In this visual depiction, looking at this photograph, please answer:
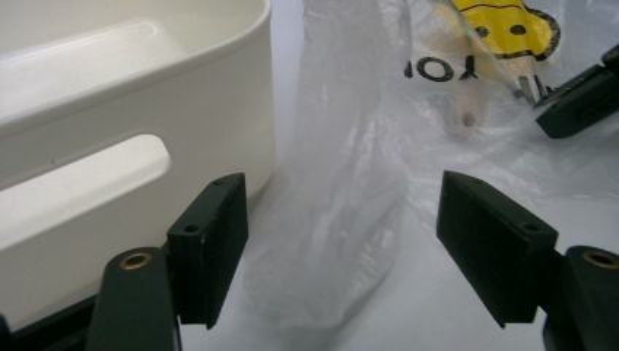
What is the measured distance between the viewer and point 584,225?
0.532 ft

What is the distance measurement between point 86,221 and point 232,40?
3.33 inches

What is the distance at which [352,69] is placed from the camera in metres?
0.253

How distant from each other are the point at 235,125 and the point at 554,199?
0.568ft

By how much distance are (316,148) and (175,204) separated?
9.3 centimetres

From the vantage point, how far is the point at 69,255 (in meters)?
0.123

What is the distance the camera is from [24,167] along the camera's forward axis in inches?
3.54

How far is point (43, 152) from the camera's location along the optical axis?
90mm

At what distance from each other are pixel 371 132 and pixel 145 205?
0.139m

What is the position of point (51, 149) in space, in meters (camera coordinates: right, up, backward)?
(-0.075, 0.007, -0.091)

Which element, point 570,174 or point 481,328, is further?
point 570,174

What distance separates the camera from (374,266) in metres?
0.152

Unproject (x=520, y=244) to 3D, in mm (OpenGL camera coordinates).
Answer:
(45, -15, -67)

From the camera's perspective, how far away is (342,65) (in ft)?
0.845

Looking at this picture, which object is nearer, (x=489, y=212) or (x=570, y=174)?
(x=489, y=212)

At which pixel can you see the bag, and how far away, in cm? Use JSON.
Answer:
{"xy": [329, 242], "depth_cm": 16.1}

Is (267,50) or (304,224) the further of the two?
(304,224)

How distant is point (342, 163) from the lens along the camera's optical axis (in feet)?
0.633
